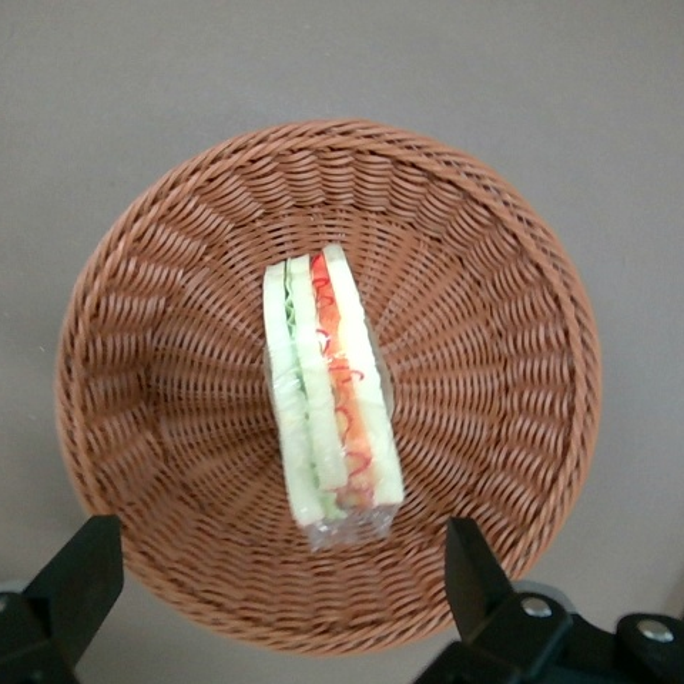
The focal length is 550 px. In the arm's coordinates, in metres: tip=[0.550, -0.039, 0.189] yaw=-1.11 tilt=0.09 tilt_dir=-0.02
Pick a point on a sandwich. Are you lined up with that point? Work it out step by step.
Sandwich: at (328, 392)
Spot straight below the gripper: (292, 459)
Error right in the picture ~ 0.016 m
Error up in the picture ~ 0.026 m
Picture right, in the arm's axes = (cos(yaw), sin(yaw)) = (cos(-1.11), sin(-1.11)) = (0.445, -0.896)
Picture up, in the arm's axes = (-sin(yaw), cos(yaw)) = (0.896, 0.445)
Move = error right * picture right + error up * picture up = 0.016 * (0.445, -0.896) + 0.026 * (0.896, 0.445) = (0.030, -0.003) m
Goal = tip + move = (0.550, -0.039) + (0.030, -0.003) = (0.580, -0.042) m
Distance to move = sqrt(0.030**2 + (-0.003)**2) = 0.030 m
Lined up (within 0.02 m)? 0.030 >= 0.02, so no
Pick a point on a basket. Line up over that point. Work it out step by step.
Basket: at (154, 285)
Spot straight below the gripper: (292, 459)
Error right in the picture ~ -0.078 m
Error up in the picture ~ 0.077 m
Picture right, in the arm's axes = (cos(yaw), sin(yaw)) = (cos(-1.11), sin(-1.11)) = (0.445, -0.896)
Picture up, in the arm's axes = (-sin(yaw), cos(yaw)) = (0.896, 0.445)
Move = error right * picture right + error up * picture up = -0.078 * (0.445, -0.896) + 0.077 * (0.896, 0.445) = (0.034, 0.104) m
Goal = tip + move = (0.550, -0.039) + (0.034, 0.104) = (0.584, 0.065) m
Distance to move = sqrt(0.034**2 + 0.104**2) = 0.109 m
Lined up before moving (within 0.02 m)? 0.109 >= 0.02, so no
